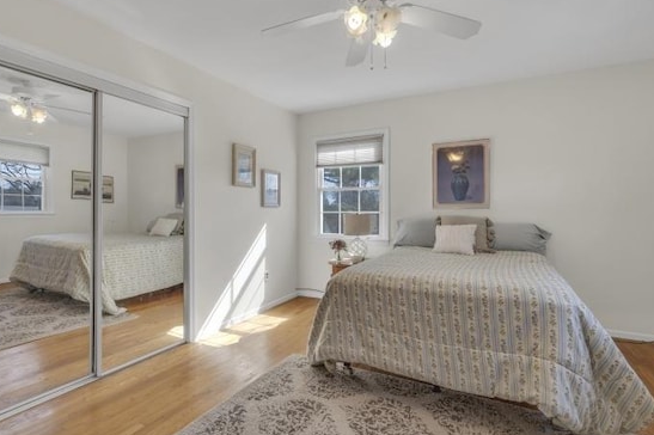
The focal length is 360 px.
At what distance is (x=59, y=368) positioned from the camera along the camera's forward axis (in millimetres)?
2354

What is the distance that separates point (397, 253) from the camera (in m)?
3.35

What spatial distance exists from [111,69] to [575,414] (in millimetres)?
3449

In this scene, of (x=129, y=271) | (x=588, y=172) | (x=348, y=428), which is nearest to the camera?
(x=348, y=428)

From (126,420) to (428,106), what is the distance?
3934 mm

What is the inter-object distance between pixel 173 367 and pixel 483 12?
3317 millimetres

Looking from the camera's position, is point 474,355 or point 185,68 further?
point 185,68

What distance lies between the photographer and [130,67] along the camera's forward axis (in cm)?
263

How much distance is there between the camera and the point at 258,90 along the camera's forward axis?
3882 millimetres

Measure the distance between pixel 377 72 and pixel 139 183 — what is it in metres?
2.35

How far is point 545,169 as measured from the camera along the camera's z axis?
3.65m

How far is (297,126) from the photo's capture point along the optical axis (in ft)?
16.0

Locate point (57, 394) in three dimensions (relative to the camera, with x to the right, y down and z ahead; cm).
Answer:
(-172, 113, 221)

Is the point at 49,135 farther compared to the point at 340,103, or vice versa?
the point at 340,103

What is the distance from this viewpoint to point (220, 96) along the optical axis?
3.52 metres

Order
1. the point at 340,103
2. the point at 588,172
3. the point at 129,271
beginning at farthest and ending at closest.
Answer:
the point at 340,103
the point at 588,172
the point at 129,271

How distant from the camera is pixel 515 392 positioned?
6.25ft

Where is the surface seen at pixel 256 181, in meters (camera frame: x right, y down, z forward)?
(-0.82, -0.42, 4.10)

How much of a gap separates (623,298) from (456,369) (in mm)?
2397

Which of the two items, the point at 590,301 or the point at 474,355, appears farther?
the point at 590,301

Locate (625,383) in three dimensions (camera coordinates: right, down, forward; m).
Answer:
(1.43, 0.79, 1.82)

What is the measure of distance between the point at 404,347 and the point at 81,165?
96.4 inches

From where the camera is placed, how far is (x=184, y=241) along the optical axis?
125 inches
